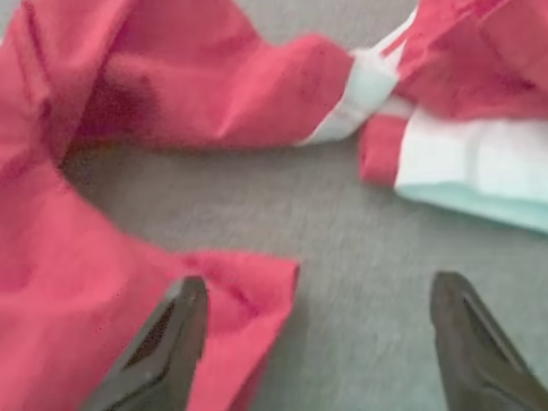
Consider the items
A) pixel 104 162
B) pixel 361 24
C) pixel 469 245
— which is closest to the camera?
pixel 469 245

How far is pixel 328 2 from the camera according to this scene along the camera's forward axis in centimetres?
25.0

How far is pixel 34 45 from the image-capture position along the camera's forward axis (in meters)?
0.172

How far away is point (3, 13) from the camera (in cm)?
30.3

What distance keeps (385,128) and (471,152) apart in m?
0.026

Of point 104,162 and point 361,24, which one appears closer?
point 104,162

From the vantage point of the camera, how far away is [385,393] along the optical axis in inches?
5.20

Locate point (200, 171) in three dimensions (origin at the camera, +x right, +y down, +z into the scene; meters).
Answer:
(-0.024, -0.011, 0.190)

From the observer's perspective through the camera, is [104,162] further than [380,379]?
Yes

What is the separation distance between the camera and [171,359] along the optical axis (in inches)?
3.41

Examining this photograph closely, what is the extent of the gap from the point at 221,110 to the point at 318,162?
0.035 metres

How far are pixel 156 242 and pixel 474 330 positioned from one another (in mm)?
110

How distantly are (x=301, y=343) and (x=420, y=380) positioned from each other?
0.104 feet

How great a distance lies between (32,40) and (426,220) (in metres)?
0.127

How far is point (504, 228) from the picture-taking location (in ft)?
0.506

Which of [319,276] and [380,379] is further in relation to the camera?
[319,276]

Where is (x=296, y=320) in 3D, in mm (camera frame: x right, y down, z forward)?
(6, 31, 149)

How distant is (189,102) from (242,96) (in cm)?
1.7

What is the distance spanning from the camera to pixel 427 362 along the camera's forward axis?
135 mm

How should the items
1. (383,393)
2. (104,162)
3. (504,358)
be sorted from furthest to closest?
(104,162), (383,393), (504,358)

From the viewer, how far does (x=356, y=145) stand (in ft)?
0.607

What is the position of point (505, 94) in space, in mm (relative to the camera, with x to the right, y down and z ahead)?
(69, -33, 164)

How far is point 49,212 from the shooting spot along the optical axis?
0.503 feet
